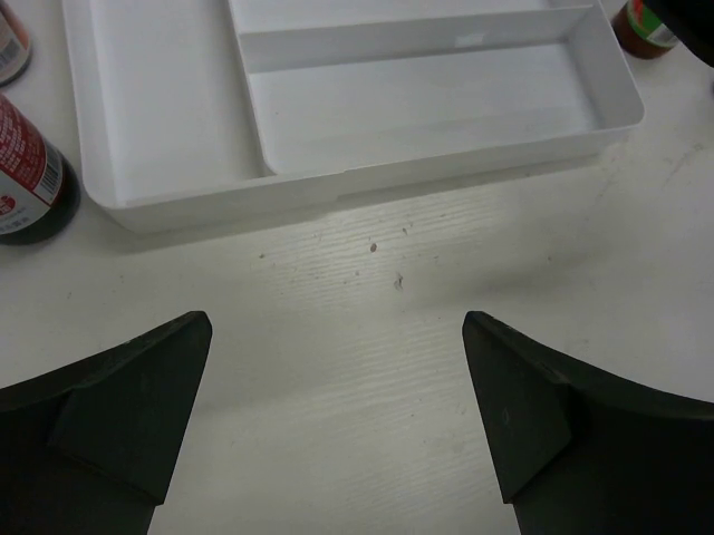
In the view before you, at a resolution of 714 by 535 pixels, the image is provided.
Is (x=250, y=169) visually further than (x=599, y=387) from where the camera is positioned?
Yes

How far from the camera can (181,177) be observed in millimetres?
271

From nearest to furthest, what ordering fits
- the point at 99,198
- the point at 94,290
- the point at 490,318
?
1. the point at 490,318
2. the point at 99,198
3. the point at 94,290

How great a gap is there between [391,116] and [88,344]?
239mm

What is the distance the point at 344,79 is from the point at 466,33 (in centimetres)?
10.4

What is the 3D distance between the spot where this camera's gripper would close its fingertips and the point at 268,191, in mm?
119

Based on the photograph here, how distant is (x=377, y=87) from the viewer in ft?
1.01

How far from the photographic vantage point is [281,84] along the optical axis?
295mm

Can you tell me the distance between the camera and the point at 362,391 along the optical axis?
0.854ft

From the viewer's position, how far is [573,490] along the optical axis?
0.08 m

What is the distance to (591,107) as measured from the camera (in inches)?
13.17

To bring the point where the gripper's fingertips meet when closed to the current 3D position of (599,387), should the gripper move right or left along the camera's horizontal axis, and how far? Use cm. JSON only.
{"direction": "right", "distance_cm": 5.2}

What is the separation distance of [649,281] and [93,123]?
1.243 ft

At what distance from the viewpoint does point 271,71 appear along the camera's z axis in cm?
29.6

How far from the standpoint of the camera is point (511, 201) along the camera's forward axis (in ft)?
1.00

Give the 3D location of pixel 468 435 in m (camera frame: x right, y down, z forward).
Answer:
(0.073, 0.098, 0.264)

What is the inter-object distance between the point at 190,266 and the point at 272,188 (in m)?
0.07

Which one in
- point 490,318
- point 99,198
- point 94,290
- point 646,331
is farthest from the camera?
point 646,331

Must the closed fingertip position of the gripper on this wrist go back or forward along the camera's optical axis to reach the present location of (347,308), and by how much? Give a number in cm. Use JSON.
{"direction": "forward", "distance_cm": 12.1}

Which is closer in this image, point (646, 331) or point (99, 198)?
point (99, 198)

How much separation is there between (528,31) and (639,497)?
1.200 feet

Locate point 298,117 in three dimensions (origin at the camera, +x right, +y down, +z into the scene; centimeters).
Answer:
(-3.4, -10.5, 29.2)

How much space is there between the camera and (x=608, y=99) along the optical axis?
32.2cm

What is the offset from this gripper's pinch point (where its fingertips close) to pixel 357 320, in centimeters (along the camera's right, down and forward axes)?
(1.0, 1.2, 12.0)

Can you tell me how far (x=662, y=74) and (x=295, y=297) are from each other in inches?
14.03

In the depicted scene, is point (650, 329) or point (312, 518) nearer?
point (312, 518)

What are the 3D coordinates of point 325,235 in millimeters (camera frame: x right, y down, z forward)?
(-15, -24, 279)
